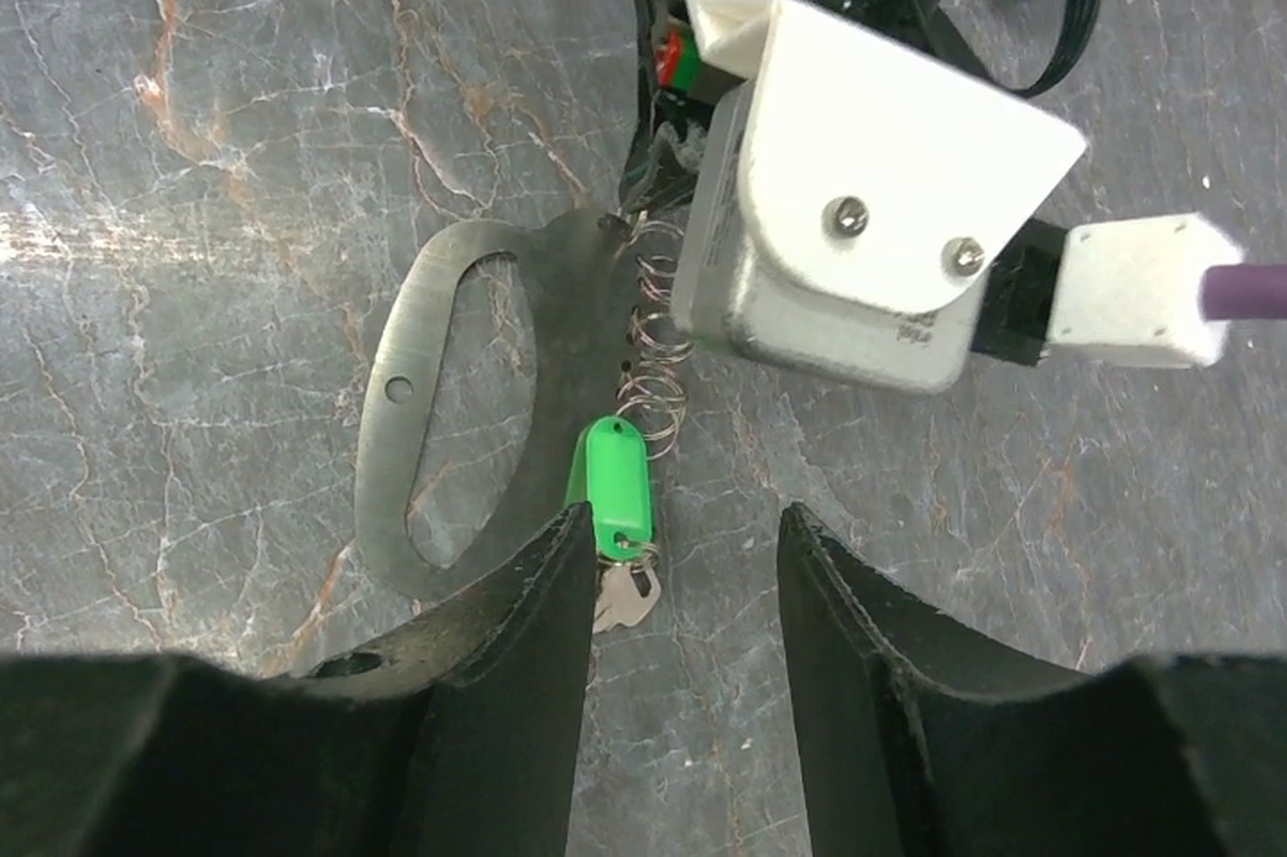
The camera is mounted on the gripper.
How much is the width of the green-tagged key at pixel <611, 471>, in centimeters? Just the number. 2.7
